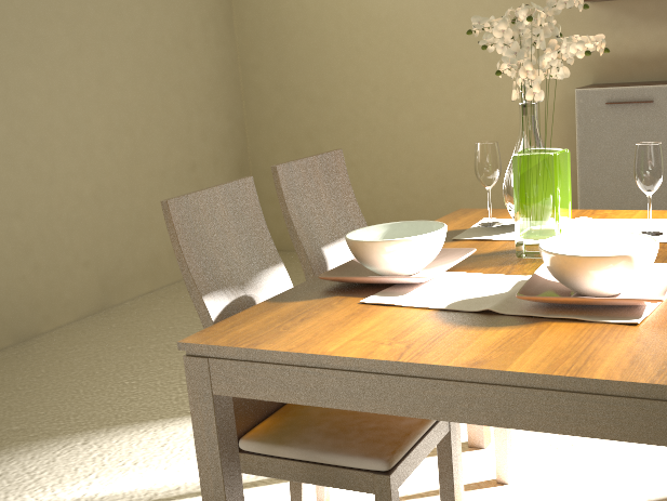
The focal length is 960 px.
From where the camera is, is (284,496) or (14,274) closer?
(284,496)

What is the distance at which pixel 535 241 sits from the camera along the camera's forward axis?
2242 mm

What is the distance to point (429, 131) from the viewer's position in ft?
19.2

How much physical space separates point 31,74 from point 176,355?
64.4 inches

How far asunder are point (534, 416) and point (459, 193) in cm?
438

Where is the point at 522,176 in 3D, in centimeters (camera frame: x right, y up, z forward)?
(44, 17, 222)

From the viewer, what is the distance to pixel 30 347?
480 cm

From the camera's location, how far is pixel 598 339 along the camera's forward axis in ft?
5.32

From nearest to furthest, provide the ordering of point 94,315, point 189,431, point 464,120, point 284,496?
point 284,496
point 189,431
point 94,315
point 464,120

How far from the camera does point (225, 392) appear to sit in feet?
5.98

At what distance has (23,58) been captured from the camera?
4.88m

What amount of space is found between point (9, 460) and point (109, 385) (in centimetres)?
74

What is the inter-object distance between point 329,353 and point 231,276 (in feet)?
1.99

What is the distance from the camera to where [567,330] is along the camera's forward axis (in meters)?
1.69

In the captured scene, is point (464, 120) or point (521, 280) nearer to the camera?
point (521, 280)

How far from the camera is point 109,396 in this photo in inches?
156

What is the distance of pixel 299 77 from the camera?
6211 mm

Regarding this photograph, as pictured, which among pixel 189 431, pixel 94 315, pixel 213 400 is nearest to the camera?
pixel 213 400

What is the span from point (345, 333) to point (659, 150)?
3.38ft

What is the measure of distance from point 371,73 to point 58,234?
212 cm

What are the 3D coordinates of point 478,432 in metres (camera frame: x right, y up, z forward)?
(0.47, -0.60, 3.10)

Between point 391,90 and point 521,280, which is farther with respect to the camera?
point 391,90

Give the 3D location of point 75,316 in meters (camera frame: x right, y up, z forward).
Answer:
(-1.37, -0.35, 5.21)
